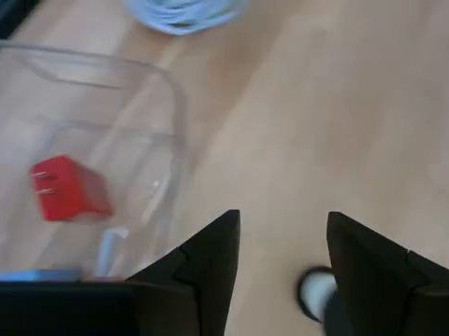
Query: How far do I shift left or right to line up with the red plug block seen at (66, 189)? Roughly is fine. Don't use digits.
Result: left: fifteen centimetres
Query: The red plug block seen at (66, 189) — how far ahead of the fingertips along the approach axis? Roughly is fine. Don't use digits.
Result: ten centimetres
